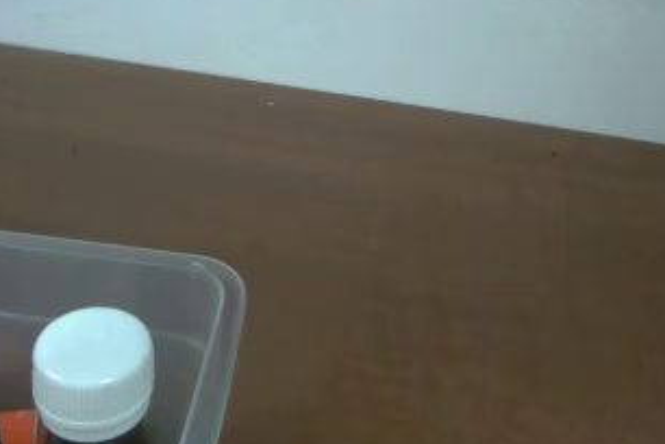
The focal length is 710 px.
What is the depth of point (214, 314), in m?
0.234
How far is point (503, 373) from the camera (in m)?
0.349
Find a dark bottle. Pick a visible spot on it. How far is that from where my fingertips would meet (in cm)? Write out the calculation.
Where the fingertips would meet: at (335, 424), depth ≈ 9.5 cm
Dark bottle: at (94, 355), depth ≈ 17.8 cm
Forward = object depth − fingertip depth = 17.8 − 9.5 = 8.3 cm
Right of the fingertips ≈ -6.1 cm
Down from the fingertips ≈ 1.3 cm
Distance = √(forward² + right² + down²) = √(8.3² + (-6.1)² + 1.3²) = 10.4 cm
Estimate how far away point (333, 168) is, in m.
0.511
